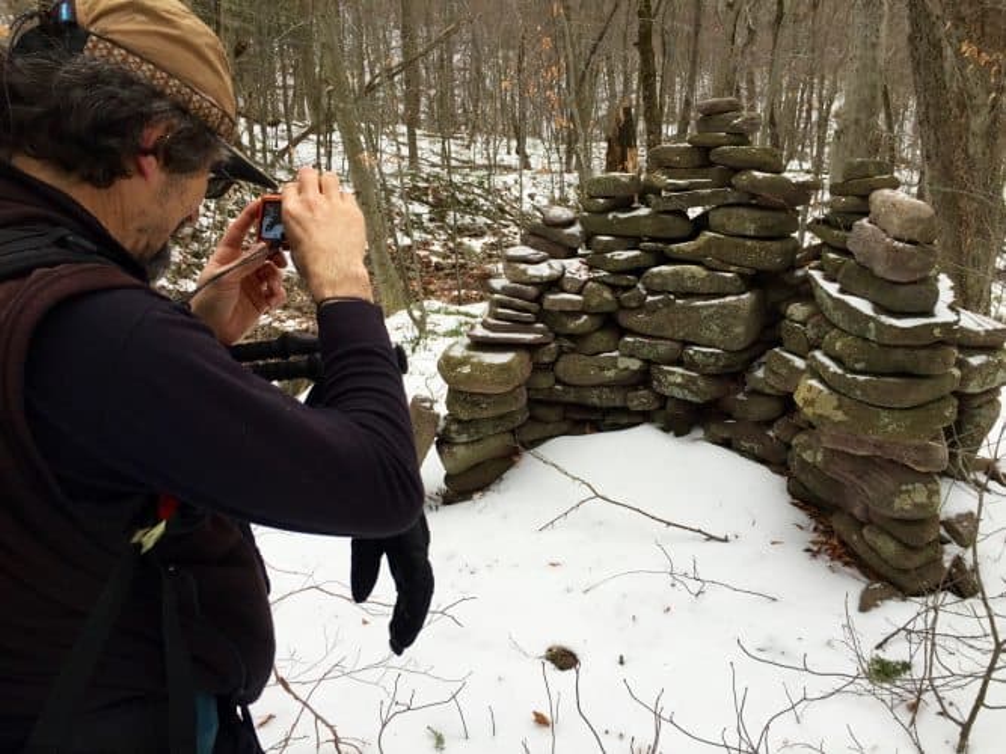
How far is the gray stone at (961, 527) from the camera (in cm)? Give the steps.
Edges: (964, 511), (964, 548)
Real size ≈ 21.1 cm
Size in the image = 548 - 511 = 37 px
Focal length ≈ 660 px
Distance from the camera = focal length × real size / size in the image = 660 × 21.1 / 37 = 376.4 cm
